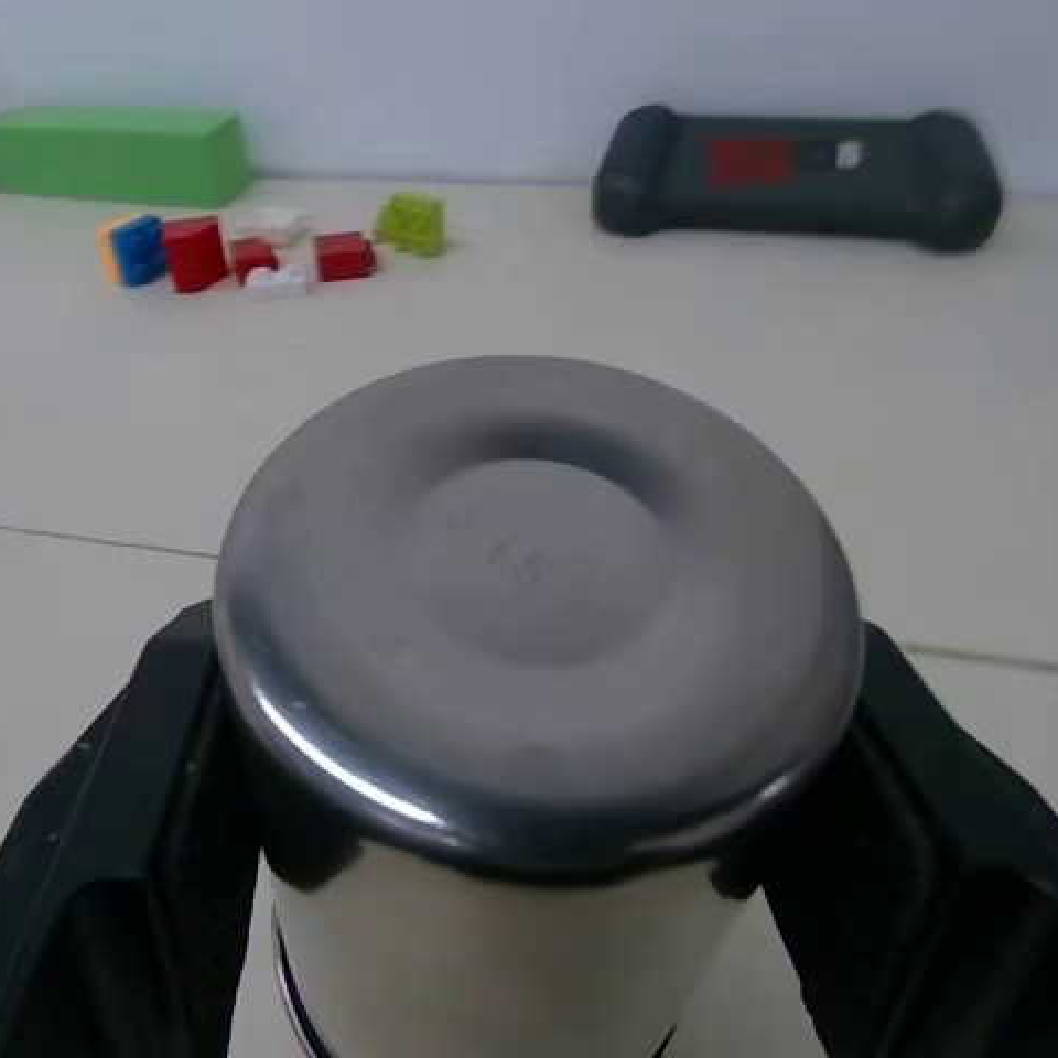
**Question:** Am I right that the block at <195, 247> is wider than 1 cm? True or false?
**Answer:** true

